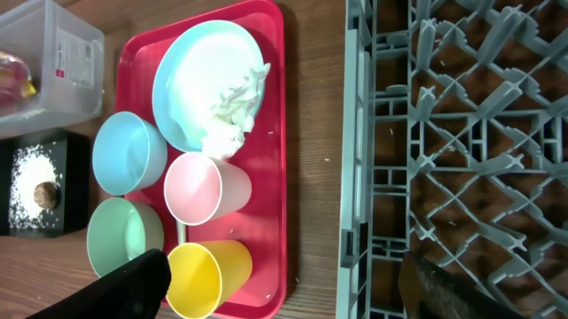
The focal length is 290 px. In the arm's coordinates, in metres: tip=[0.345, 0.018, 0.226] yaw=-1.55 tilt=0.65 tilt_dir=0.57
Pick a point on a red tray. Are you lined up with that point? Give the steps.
Red tray: pixel (276, 222)
Spot straight below the gripper: (346, 223)
Error right in the picture ≈ -0.101 m
Error up in the picture ≈ -0.013 m
Picture right, in the arm's axes = (cos(yaw), sin(yaw)) = (cos(-1.55), sin(-1.55)) = (0.021, -1.000)
Picture up, in the arm's axes = (-sin(yaw), cos(yaw)) = (1.000, 0.021)
Move = error right × picture right + error up × picture up = -0.101 × (0.021, -1.000) + (-0.013) × (1.000, 0.021) = (-0.015, 0.101) m
New position = tip + move = (0.345, 0.018) + (-0.015, 0.101) = (0.330, 0.119) m
Distance to move = √((-0.015)² + 0.101²) = 0.102 m
Lined up (within 0.02 m)? 0.102 ≥ 0.02, so no
